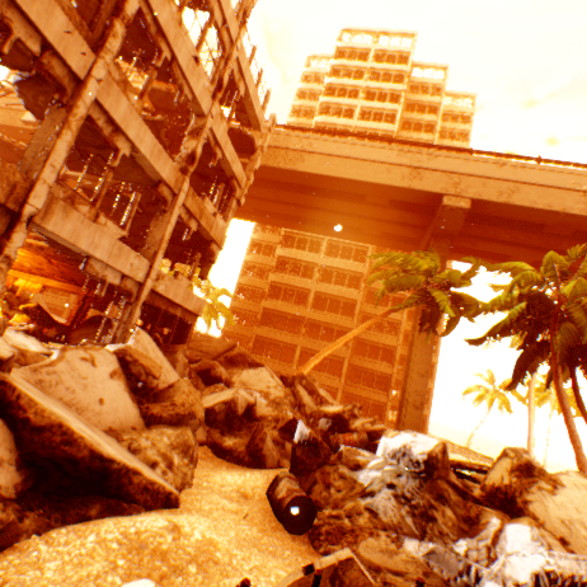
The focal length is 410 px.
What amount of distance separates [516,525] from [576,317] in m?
15.5

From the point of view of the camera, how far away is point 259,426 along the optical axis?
367 inches

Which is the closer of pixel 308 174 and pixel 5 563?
pixel 5 563

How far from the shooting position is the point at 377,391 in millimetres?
45588

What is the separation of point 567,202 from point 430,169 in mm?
8223

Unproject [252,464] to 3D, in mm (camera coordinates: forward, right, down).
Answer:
(9042, -898, 3561)

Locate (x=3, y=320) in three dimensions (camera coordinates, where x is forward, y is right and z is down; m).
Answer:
(7.44, -5.43, 0.48)

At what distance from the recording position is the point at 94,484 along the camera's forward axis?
445cm

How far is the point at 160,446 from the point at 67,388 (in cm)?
174

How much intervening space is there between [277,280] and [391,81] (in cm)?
2896

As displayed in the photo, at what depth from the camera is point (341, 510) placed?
6624mm

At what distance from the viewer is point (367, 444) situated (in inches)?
391

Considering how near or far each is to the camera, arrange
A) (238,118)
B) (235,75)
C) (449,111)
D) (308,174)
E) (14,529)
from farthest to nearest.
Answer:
1. (449,111)
2. (308,174)
3. (238,118)
4. (235,75)
5. (14,529)

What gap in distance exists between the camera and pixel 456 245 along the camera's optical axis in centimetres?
3530

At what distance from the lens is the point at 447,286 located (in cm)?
2100

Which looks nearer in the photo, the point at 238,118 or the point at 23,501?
the point at 23,501

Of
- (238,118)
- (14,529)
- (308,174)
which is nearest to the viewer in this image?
(14,529)

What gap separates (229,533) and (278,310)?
3878 cm

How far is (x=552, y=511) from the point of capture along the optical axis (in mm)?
7046

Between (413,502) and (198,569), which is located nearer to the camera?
(198,569)

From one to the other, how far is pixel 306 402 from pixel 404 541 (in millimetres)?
7059

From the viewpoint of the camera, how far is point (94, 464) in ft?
13.8

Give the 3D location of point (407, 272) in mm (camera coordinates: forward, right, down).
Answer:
(22651, 6206, -1277)
